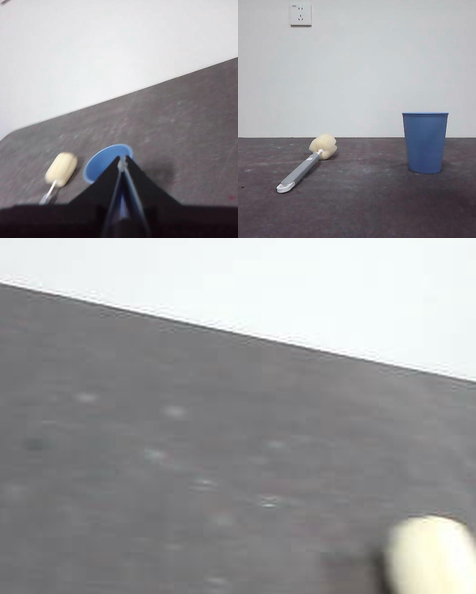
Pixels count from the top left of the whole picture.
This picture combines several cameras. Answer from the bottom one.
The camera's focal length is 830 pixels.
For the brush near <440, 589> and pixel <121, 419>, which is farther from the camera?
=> pixel <121, 419>
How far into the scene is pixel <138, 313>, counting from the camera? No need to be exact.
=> 784mm
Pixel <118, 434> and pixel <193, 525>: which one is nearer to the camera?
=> pixel <193, 525>
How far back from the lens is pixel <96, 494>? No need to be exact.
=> 505mm
